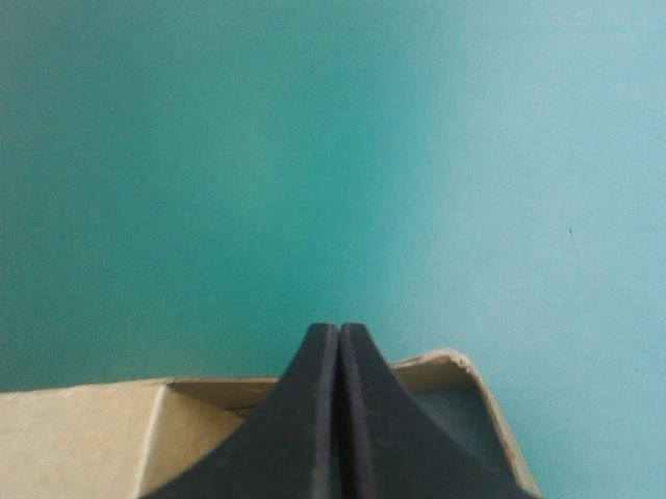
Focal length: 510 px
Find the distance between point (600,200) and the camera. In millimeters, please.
approximately 339 millimeters

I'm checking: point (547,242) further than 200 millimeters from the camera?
yes

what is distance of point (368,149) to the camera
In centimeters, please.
approximately 40.3 centimeters

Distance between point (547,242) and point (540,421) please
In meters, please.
approximately 0.111 meters

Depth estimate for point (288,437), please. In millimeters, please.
approximately 74 millimeters

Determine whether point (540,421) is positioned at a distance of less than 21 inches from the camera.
yes

